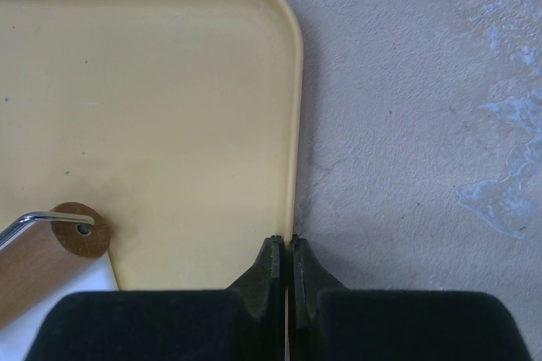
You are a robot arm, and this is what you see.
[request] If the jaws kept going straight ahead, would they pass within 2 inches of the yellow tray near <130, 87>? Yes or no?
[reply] No
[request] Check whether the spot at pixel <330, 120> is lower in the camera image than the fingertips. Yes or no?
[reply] No
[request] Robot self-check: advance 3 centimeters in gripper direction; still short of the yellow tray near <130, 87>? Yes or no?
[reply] Yes
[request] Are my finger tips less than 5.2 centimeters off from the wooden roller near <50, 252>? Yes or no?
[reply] No
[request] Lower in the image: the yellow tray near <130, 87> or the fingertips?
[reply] The fingertips
